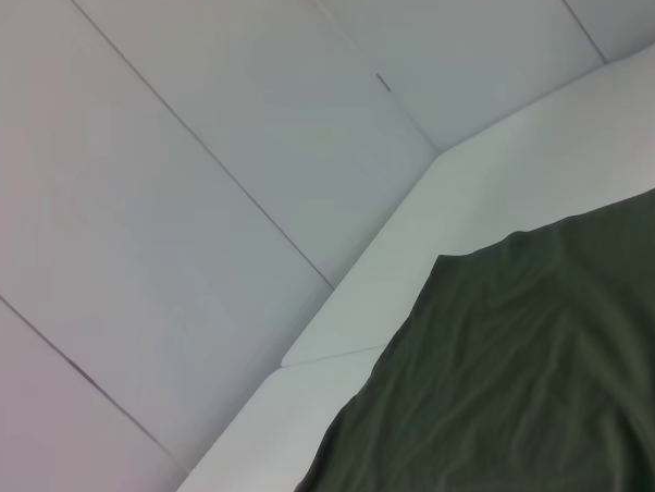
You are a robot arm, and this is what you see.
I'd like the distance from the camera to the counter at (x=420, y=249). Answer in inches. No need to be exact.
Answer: Approximately 39 inches.
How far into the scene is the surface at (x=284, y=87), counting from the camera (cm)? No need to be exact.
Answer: Approximately 123 centimeters.
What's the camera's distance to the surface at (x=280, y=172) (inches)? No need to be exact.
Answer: Approximately 47 inches.
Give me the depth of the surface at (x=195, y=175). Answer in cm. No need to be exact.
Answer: Approximately 111 centimeters.
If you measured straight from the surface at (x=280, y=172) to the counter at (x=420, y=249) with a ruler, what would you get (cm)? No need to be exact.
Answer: Approximately 33 centimeters.
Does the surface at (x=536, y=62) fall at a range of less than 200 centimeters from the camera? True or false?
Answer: True.
